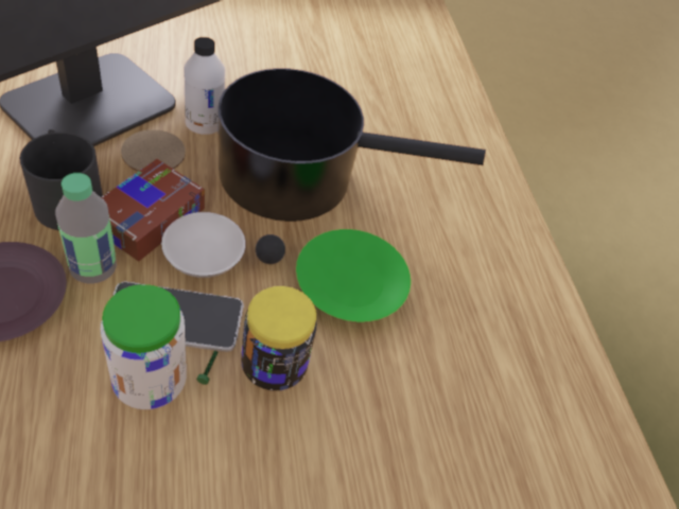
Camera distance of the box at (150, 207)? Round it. 87 centimeters from the camera.
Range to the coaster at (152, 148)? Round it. Maybe 99 centimeters.
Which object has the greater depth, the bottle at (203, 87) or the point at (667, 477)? The point at (667, 477) sits farther back.
